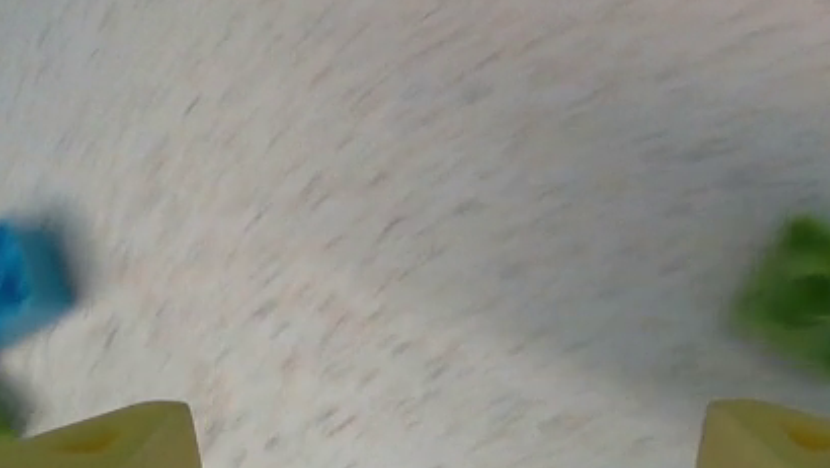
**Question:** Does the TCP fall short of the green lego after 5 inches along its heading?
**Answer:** No.

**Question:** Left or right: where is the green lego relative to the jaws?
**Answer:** Right.

